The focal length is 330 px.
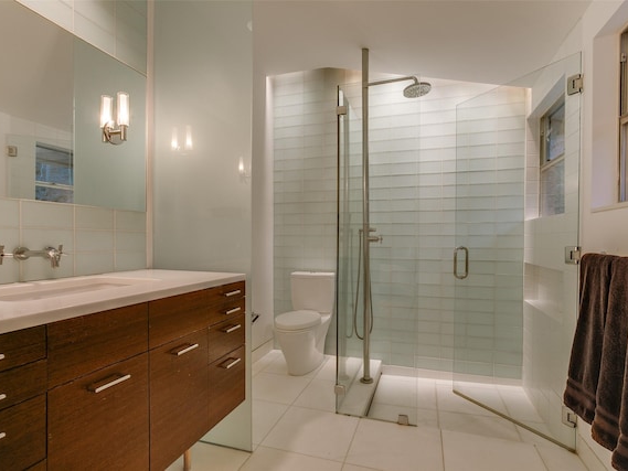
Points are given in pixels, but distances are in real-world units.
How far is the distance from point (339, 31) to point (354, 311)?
1.90 metres

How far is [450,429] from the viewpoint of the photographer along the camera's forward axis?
6.70 feet

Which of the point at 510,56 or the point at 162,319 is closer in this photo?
the point at 162,319

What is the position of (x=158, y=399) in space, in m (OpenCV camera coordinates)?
(-0.55, 0.58, 1.15)

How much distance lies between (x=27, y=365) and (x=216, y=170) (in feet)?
4.16

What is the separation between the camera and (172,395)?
1.22m

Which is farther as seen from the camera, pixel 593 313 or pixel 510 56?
pixel 510 56

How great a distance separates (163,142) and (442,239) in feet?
7.15

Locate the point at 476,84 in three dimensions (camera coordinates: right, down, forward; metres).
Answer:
(1.35, -1.26, 2.82)

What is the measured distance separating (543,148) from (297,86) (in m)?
2.16

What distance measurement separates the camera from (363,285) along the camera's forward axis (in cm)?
244

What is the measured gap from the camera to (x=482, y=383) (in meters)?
2.49

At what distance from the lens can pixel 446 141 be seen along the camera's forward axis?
2.79m

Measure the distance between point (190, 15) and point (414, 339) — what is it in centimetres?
258

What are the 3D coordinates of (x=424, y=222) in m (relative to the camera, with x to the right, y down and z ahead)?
(0.91, -0.11, 2.78)

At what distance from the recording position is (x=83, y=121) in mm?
1575

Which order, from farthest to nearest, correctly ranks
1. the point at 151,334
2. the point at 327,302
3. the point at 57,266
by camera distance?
the point at 327,302 → the point at 57,266 → the point at 151,334

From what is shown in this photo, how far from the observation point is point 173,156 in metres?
1.89

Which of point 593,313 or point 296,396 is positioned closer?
point 593,313

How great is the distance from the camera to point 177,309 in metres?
1.26

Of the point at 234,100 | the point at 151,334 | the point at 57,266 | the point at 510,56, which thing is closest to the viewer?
the point at 151,334

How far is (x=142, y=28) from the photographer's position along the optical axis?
1.87 metres

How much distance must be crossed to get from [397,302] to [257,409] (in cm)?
124
